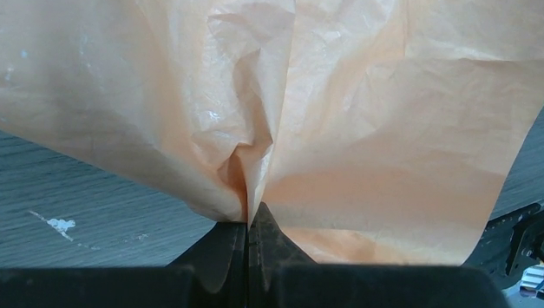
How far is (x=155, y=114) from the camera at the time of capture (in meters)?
0.151

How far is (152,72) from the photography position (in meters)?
0.149

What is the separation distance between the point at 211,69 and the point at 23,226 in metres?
0.106

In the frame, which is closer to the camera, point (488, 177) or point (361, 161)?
point (361, 161)

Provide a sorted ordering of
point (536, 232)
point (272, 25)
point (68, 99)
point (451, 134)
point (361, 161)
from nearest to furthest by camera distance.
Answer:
point (68, 99)
point (272, 25)
point (361, 161)
point (451, 134)
point (536, 232)

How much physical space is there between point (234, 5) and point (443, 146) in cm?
15.7

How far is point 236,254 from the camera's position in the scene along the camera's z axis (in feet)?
0.283

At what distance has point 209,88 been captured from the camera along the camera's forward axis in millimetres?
159

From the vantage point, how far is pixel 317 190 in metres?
0.198

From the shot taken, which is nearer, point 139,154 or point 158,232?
point 139,154

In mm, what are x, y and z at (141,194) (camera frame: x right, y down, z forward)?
(-64, 20, 179)

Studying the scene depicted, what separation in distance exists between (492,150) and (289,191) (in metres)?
0.157

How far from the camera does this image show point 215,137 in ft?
0.521

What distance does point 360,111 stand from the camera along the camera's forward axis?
0.206 meters

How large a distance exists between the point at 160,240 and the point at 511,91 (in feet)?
0.790

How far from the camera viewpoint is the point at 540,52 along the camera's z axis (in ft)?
0.830

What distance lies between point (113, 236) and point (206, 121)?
7.6 centimetres

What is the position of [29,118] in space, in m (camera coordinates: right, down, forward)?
(-0.094, -0.014, 0.140)

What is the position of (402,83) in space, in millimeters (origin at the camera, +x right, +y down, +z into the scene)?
(73, -40, 216)

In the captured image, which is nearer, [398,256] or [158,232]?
[158,232]

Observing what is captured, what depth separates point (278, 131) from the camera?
0.178 metres

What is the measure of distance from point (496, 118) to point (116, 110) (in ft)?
0.775

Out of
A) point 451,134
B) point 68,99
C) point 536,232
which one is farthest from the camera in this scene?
point 536,232
